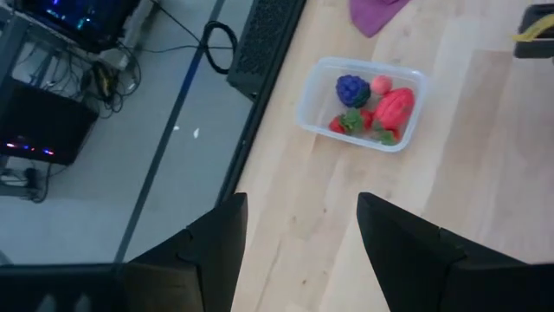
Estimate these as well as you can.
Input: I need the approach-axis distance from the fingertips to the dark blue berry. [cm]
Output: 33.5 centimetres
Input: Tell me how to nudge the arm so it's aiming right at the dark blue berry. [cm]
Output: Right 9.4 centimetres; up 1.1 centimetres
